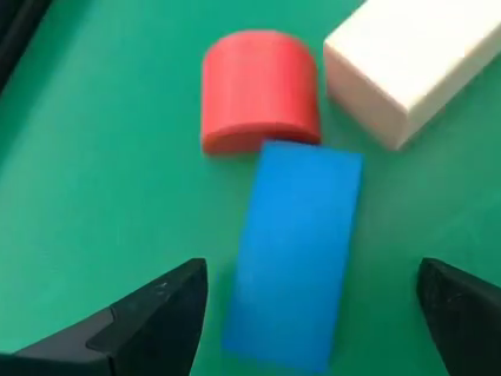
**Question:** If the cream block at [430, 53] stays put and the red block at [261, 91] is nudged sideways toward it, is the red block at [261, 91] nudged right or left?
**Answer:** right

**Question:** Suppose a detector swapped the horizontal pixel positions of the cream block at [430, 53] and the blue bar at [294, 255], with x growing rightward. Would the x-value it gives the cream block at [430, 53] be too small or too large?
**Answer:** too small

